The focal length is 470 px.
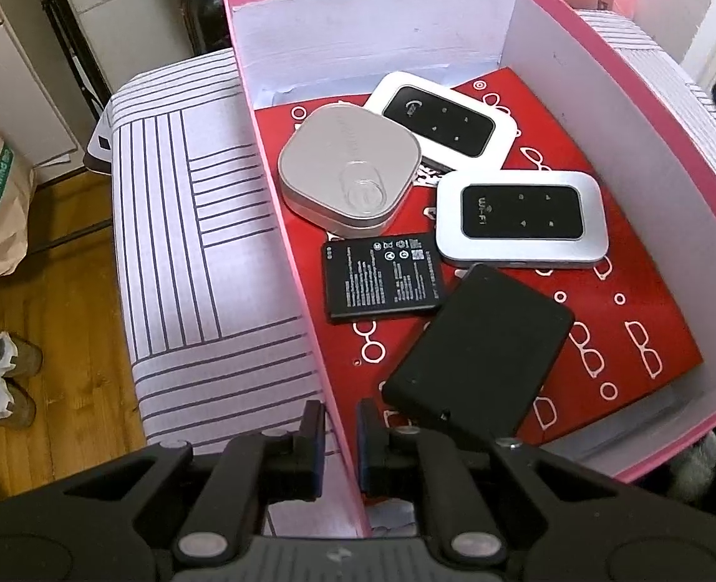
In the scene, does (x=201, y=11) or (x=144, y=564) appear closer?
(x=144, y=564)

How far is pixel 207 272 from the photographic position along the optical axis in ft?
0.86

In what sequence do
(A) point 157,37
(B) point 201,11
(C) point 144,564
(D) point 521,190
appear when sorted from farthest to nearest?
(A) point 157,37 → (B) point 201,11 → (D) point 521,190 → (C) point 144,564

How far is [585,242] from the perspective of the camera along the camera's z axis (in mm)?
235

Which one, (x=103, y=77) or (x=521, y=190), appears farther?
(x=103, y=77)

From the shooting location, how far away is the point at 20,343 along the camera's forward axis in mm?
896

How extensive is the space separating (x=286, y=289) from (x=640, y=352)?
20.0 cm

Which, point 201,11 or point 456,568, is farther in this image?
point 201,11

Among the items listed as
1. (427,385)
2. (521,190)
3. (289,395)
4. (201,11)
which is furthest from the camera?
(201,11)

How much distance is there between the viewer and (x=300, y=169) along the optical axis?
0.25 metres

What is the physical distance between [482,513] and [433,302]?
17.8 cm

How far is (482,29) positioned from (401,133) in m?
0.12

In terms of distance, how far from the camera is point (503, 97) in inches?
12.14

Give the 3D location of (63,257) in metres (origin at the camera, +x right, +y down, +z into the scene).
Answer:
(-0.771, -0.092, 1.045)

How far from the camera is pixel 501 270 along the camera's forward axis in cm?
24.8

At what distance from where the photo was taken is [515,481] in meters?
0.07

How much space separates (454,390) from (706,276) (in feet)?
0.50

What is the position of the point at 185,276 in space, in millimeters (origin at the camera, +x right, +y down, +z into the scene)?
(-102, -9, 263)

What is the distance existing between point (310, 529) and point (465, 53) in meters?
0.33

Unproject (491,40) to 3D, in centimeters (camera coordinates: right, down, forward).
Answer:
(10.4, -19.1, 30.8)

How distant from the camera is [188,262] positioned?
267mm

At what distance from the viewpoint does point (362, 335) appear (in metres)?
0.24

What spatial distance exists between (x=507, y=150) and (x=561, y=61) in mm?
77
